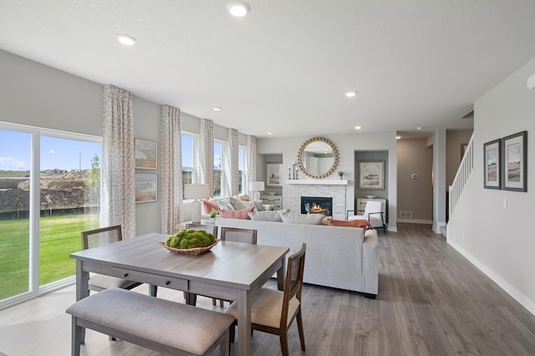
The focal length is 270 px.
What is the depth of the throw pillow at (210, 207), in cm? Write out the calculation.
Opposite edges: (203, 207), (219, 207)
Physical span: about 32.1 cm
Apparent span = 219 - 203 = 16 px
Distance = focal length * physical span / apparent span = 270 * 32.1 / 16 = 541.7 cm
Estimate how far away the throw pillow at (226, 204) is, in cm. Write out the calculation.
Opposite edges: (217, 199), (234, 210)
Physical span: about 43.5 cm
Apparent span = sqrt((234 - 217)^2 + (210 - 199)^2) = 20 px
Distance = focal length * physical span / apparent span = 270 * 43.5 / 20 = 587.2 cm
